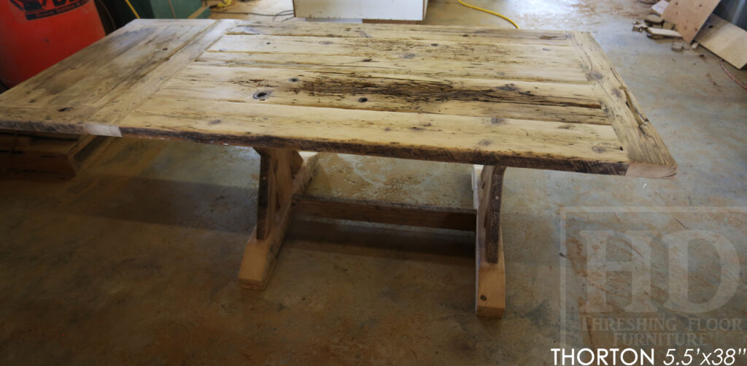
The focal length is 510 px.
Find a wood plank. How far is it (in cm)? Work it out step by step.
Location: (381, 132)
Edge pixels: (127, 117), (624, 155)
Apparent span = √((624 - 127)² + (155 - 117)²) = 498 px
Physical span ≈ 124.0 cm
Depth = focal length × physical span / apparent span = 510 × 124.0 / 498 = 127.0 cm
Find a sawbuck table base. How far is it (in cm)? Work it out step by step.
Location: (292, 197)
Edge pixels: (258, 204), (500, 238)
Apparent span = √((500 - 258)² + (238 - 204)²) = 244 px
Physical span ≈ 88.4 cm
Depth = focal length × physical span / apparent span = 510 × 88.4 / 244 = 184.8 cm
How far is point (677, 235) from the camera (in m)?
1.943
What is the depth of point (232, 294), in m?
1.760
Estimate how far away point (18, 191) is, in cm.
221.2
